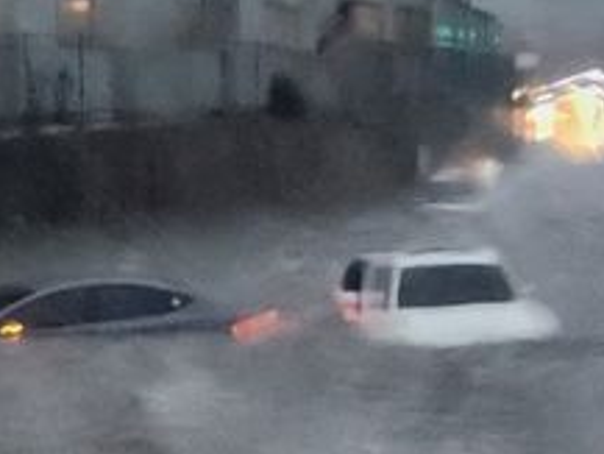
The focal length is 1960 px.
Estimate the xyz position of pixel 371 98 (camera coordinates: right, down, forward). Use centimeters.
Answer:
(174, -320, 4885)

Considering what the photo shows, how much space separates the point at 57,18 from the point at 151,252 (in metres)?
8.06

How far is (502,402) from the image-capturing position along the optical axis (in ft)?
54.9

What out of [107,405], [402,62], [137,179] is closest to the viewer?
[107,405]

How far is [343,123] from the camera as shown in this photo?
45.0 m

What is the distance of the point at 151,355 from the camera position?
18100 mm

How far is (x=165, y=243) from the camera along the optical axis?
102 feet

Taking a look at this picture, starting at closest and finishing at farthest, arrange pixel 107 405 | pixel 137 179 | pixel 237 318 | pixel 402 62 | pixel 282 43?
1. pixel 107 405
2. pixel 237 318
3. pixel 137 179
4. pixel 282 43
5. pixel 402 62

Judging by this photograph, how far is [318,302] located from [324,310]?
116 centimetres

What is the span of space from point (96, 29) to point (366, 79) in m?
12.8

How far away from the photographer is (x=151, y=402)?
643 inches

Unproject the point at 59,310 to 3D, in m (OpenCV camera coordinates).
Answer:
(-2.29, 0.79, 18.45)

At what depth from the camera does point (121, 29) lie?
124 feet

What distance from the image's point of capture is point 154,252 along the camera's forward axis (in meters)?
29.8

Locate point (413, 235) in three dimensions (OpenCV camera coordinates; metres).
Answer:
(1.96, 0.15, 34.43)

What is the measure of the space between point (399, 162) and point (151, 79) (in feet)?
41.3

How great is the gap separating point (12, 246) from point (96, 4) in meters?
9.25

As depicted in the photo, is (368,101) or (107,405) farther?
(368,101)

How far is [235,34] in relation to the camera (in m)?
41.2

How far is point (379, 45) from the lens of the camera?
50070 millimetres

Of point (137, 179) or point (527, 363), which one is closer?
point (527, 363)

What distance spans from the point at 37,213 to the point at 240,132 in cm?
763

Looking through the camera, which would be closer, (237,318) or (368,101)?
(237,318)
